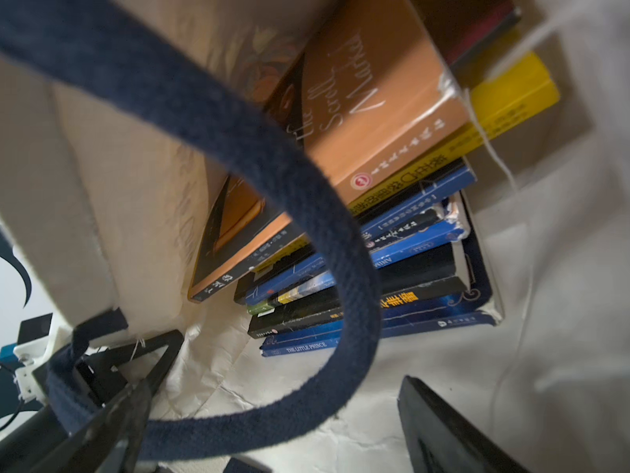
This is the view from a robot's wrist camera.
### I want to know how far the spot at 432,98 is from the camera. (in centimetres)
9.5 cm

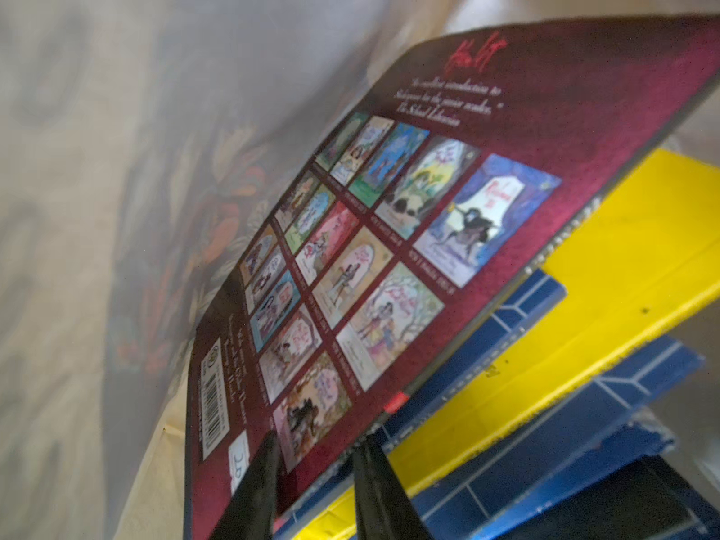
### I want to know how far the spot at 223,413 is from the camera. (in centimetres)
12.5 cm

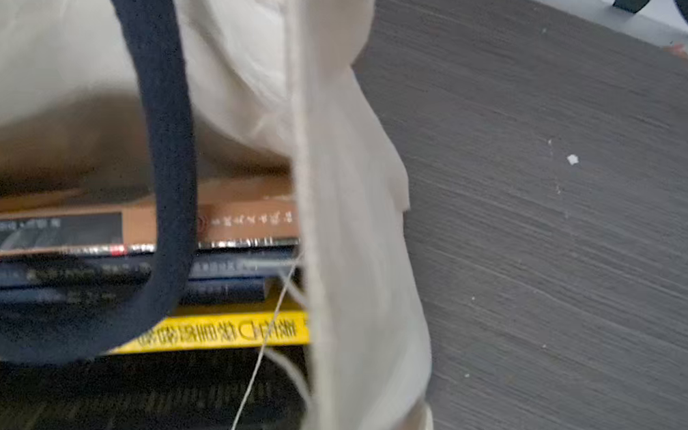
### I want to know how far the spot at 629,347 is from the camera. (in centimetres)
32.4 cm

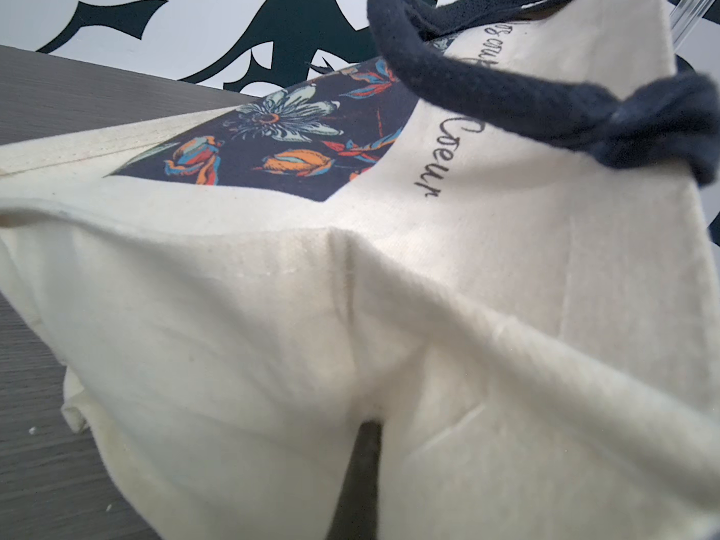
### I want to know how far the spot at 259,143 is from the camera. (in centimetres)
15.9 cm

